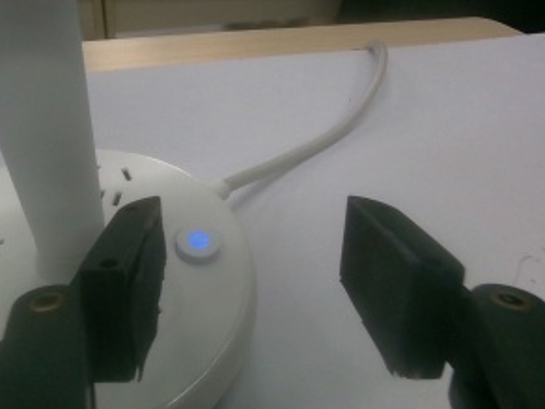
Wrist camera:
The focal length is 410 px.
How far does the small blue-lit button at x=196, y=241 lie from the point of view of this shot? Measure in cm. A rough figure will do. Number only.

14

